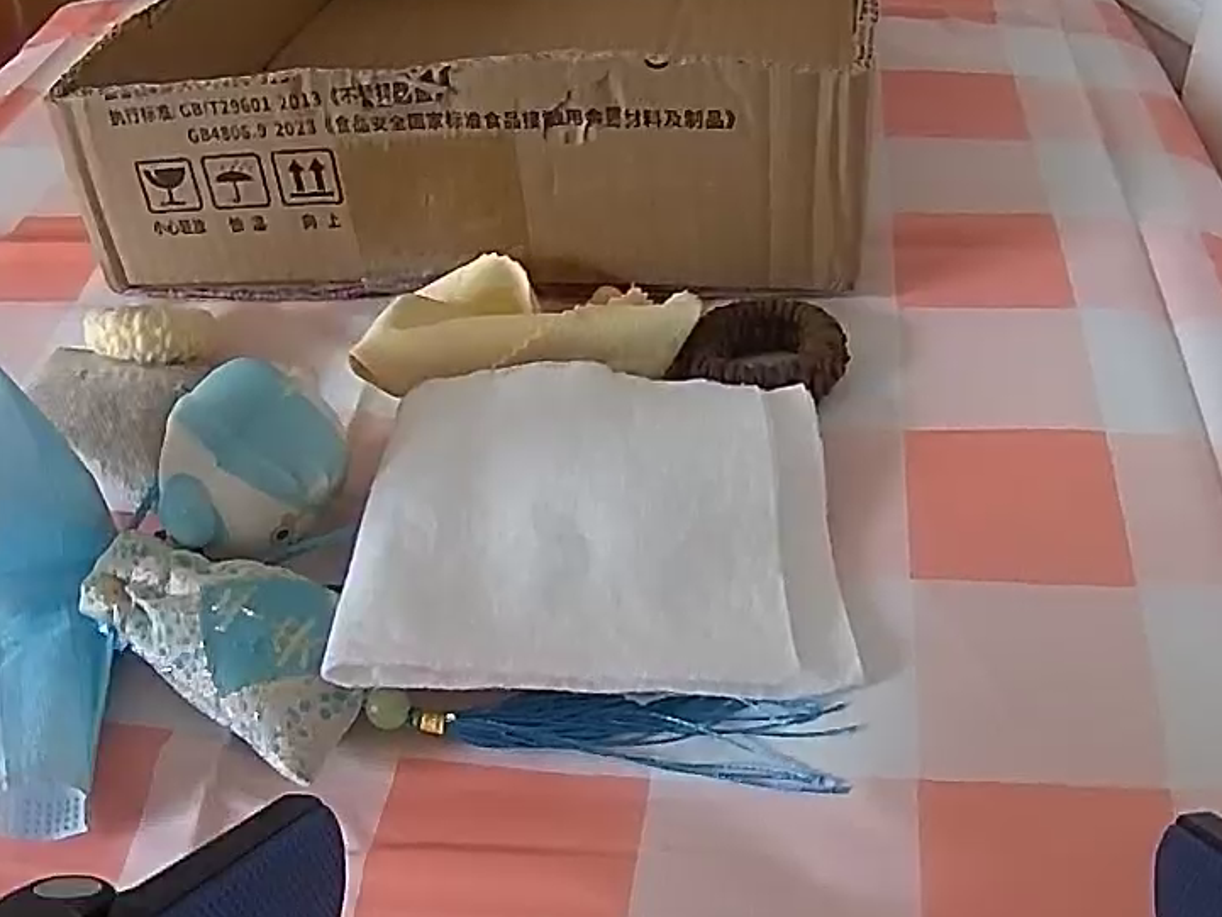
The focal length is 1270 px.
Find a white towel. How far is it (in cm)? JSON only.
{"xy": [565, 527], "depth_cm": 28.7}
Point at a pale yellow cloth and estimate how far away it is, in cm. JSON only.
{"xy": [472, 321], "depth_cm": 32.9}
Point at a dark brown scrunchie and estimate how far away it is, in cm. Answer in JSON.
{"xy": [744, 344], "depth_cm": 36.2}
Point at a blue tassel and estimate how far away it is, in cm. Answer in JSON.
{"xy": [688, 734], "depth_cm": 27.1}
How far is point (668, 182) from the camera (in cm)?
35.2
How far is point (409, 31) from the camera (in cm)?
50.9
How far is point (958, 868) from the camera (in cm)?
24.7
